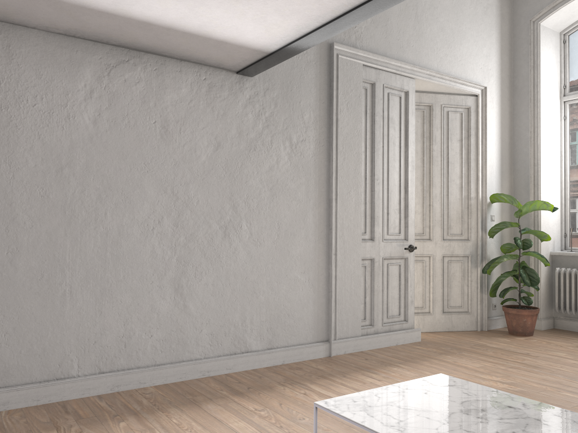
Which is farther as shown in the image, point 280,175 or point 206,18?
point 280,175

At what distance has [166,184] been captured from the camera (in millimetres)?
3791

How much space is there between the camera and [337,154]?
4730 mm

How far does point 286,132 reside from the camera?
4.42 meters

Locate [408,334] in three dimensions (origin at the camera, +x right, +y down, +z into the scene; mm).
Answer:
(1242, 1186, 5208)

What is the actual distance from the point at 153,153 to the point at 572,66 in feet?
17.8

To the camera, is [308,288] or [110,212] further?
[308,288]

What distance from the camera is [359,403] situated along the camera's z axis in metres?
2.17

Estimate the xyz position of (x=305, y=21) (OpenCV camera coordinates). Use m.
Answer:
(0.10, -1.25, 3.14)

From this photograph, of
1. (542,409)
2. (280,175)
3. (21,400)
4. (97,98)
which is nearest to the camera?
(542,409)

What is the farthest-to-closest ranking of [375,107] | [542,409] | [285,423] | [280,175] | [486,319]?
[486,319] → [375,107] → [280,175] → [285,423] → [542,409]

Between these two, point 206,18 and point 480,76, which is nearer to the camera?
point 206,18

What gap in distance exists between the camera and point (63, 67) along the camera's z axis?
11.1ft

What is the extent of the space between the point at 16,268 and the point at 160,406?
1.28 m

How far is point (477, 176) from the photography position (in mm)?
5969

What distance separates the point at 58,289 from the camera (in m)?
3.36

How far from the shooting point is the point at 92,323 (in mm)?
3474

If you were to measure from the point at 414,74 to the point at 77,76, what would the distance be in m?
3.44

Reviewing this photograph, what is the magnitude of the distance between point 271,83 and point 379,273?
215 cm

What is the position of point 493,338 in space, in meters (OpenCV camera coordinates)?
(2.25, 1.29, 5.50)

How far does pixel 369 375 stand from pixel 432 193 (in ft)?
8.66

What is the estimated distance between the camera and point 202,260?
3945 mm

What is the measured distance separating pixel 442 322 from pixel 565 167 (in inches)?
101
